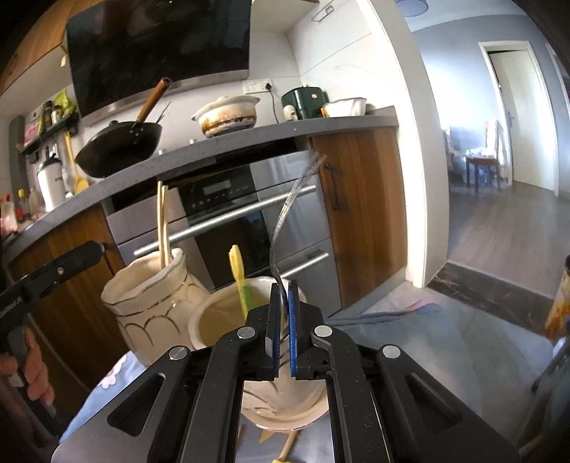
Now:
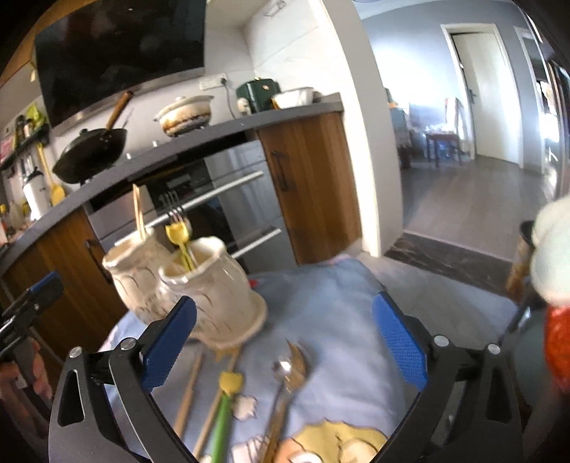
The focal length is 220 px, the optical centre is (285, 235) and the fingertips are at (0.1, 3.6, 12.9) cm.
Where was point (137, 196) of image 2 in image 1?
[161, 201]
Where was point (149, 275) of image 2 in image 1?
[171, 329]
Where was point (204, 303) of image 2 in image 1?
[264, 390]
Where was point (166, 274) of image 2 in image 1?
[200, 330]
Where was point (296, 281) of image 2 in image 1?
[374, 335]
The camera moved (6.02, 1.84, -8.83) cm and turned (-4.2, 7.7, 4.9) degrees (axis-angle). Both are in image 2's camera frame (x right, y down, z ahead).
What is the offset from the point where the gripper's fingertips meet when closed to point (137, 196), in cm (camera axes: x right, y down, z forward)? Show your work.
Same point in image 1: (161, 201)
Lens distortion: too large to triangulate
Depth ≈ 24.0 cm
Right of the camera ≈ -19.6 cm
Down from the camera ≈ -5.2 cm
Offset = (right, down, depth) - fingertips = (-19.6, -5.2, 24.0) - (0.1, 3.6, 12.9) = (-19.7, -8.8, 11.1) cm
Is that point where the fingertips would close? no
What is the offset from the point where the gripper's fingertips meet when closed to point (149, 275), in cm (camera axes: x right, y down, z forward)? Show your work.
Same point in image 1: (171, 329)
Lens distortion: too large to triangulate
Depth ≈ 21.1 cm
Right of the camera ≈ -15.2 cm
Down from the camera ≈ 4.5 cm
Offset = (right, down, depth) - fingertips = (-15.2, 4.5, 21.1) - (0.1, 3.6, 12.9) = (-15.3, 0.9, 8.2) cm
Is that point where the fingertips would close? no
